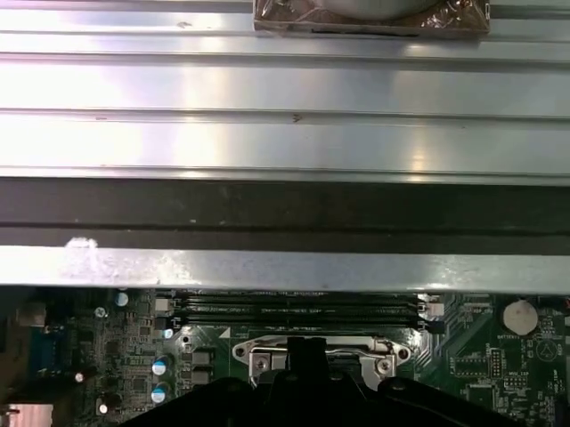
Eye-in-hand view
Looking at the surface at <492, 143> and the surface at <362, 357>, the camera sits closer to the surface at <362, 357>.
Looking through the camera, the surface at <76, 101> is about 23.7 cm away.
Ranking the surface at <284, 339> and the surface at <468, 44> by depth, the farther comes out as the surface at <468, 44>.
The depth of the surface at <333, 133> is 24.0 cm.
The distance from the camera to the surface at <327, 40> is 24.2 cm.
